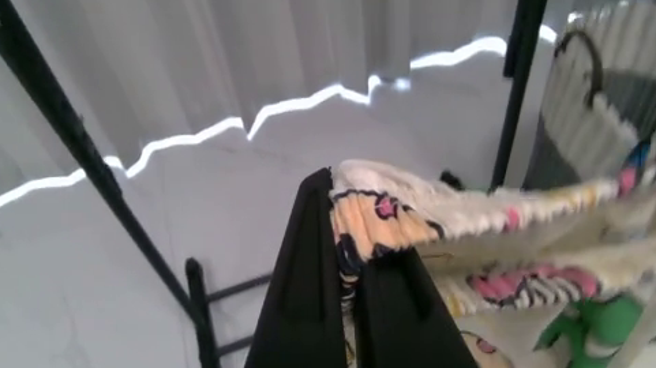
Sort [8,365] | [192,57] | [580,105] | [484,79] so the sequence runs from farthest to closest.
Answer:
[484,79], [192,57], [8,365], [580,105]

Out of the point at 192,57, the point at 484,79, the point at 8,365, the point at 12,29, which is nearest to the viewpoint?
the point at 12,29

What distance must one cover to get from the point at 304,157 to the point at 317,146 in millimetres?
61

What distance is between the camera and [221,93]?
146.7 cm

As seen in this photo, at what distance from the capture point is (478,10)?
1.624 m

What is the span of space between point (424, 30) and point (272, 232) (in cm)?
92.2

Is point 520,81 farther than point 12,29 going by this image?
Yes

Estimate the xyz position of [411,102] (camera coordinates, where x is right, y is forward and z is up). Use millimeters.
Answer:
(280, 1542, 275)

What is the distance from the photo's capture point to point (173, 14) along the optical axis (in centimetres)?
125.0

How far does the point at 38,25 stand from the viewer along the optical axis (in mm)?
1120

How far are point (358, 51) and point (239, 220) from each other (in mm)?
694

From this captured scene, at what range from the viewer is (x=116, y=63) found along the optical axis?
1.285 metres

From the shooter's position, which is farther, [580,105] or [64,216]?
[64,216]

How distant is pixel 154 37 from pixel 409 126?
0.822m

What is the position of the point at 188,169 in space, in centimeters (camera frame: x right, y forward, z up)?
(-44.3, 139.7, 4.5)

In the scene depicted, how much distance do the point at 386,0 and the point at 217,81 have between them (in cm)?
59.4

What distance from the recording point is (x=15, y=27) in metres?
0.490

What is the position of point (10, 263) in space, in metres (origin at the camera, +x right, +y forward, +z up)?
(-0.892, 1.180, -0.224)

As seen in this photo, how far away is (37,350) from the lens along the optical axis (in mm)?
990

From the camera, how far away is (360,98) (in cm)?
157.2

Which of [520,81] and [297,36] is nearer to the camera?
[520,81]

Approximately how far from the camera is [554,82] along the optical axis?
32.74 inches

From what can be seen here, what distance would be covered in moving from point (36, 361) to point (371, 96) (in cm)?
125.5
